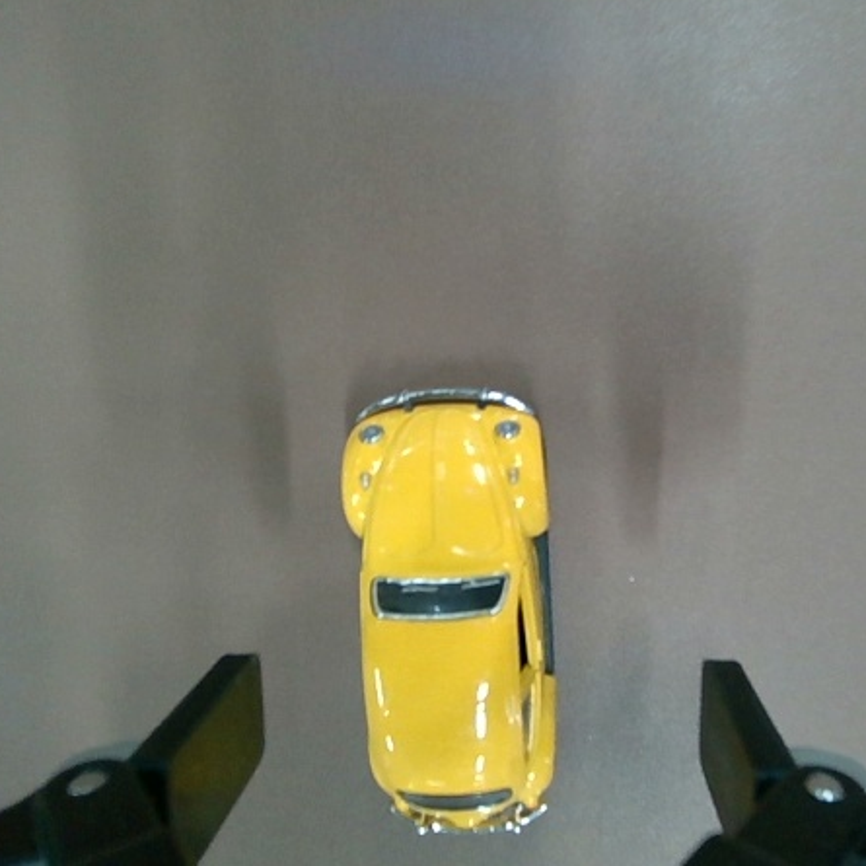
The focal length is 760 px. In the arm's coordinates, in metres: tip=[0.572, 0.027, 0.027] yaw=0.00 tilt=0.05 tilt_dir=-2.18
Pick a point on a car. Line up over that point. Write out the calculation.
Car: pixel (452, 615)
Going straight down, the gripper lands at: (488, 676)
Offset right in the image ≈ -0.007 m
Offset up in the image ≈ 0.018 m
Image right, in the arm's axes = (cos(yaw), sin(yaw)) = (cos(0.00), sin(0.00)) = (1.000, 0.000)
Image up, in the arm's axes = (-sin(yaw), cos(yaw)) = (0.000, 1.000)
Move = offset right × image right + offset up × image up = -0.007 × (1.000, 0.000) + 0.018 × (0.000, 1.000) = (-0.007, 0.018) m
Goal = tip + move = (0.572, 0.027) + (-0.007, 0.018) = (0.565, 0.045) m
Length of the move = √((-0.007)² + 0.018²) = 0.019 m
Lined up to begin with (within 0.02 m)? 0.019 < 0.02, so yes
